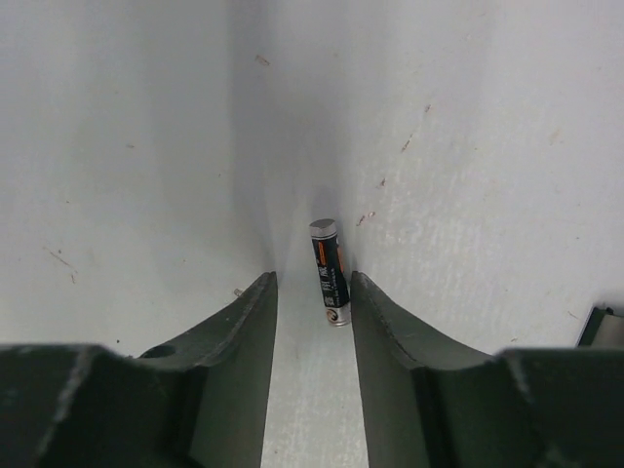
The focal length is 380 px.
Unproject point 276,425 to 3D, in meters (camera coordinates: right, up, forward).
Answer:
(-0.019, -0.089, 0.178)

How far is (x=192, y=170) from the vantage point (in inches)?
5.39

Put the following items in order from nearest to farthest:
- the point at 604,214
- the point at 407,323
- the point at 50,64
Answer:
the point at 407,323, the point at 50,64, the point at 604,214

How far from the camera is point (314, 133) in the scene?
134 millimetres

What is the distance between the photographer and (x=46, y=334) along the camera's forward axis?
15.8 cm

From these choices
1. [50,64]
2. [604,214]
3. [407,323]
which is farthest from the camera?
[604,214]

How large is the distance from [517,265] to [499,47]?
82 mm

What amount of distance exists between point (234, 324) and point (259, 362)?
0.063 feet

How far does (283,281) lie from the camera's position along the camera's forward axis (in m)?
0.153

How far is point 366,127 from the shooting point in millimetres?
134

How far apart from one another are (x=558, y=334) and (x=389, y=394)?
13.2 centimetres

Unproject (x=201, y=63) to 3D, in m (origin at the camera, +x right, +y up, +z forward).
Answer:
(-0.038, 0.057, 0.125)

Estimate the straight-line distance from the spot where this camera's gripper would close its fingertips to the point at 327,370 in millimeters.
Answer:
47

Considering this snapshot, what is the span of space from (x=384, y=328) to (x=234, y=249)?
77 millimetres

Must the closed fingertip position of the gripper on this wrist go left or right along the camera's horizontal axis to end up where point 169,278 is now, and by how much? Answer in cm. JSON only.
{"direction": "left", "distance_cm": 5.7}

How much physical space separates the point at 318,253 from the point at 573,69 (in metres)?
0.110

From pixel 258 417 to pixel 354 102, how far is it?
0.103m

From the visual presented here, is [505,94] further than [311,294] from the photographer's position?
No

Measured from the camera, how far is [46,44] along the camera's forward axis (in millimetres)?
122

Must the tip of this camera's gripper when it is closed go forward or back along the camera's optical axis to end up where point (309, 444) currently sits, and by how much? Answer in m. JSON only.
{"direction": "forward", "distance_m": 0.034}

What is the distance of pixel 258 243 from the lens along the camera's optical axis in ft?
0.482

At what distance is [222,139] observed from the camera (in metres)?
0.134

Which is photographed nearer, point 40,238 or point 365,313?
point 365,313

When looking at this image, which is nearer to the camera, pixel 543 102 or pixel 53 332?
pixel 543 102

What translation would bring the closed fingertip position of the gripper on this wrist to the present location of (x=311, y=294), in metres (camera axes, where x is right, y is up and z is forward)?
(-0.001, -0.007, 0.005)

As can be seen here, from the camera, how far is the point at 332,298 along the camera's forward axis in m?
0.154

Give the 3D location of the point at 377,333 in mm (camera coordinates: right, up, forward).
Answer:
(14, -22, 87)
